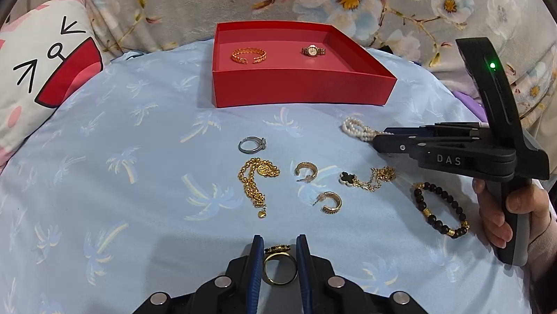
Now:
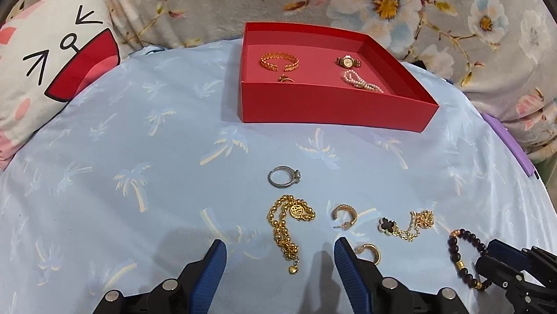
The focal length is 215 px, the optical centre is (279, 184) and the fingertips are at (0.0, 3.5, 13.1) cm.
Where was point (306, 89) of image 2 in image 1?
[271, 73]
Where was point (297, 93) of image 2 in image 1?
[263, 78]
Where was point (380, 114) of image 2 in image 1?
[342, 91]
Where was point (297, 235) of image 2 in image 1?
[264, 187]
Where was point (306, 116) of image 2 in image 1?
[272, 98]
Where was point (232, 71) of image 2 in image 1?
[207, 67]
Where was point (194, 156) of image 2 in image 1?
[175, 137]
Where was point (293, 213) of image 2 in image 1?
[260, 171]
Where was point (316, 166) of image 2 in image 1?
[281, 135]
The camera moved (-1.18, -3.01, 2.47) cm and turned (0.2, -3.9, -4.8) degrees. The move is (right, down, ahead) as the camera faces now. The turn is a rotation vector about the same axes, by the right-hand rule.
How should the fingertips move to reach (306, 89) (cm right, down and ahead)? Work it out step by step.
Same point in image 1: (271, 73)
Lens distortion: too large to triangulate
Depth ~ 18.5 cm
Right of the camera ~ 2.6 cm
Down from the camera ~ -8.9 cm
Offset = (right, down, depth) - fingertips = (2.6, -8.9, 18.5) - (0.0, 3.5, 13.1) = (2.6, -12.4, 5.4) cm
Would the fingertips close on that exact spot? no
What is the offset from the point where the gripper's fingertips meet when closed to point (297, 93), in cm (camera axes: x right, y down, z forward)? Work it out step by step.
Same point in image 1: (263, 78)
Lens distortion: too large to triangulate
Depth ~ 18.8 cm
Right of the camera ~ 1.8 cm
Down from the camera ~ -8.5 cm
Offset = (right, down, depth) - fingertips = (1.8, -8.5, 18.8) - (0.0, 3.5, 13.1) = (1.8, -12.0, 5.7) cm
Would the fingertips close on that exact spot? no
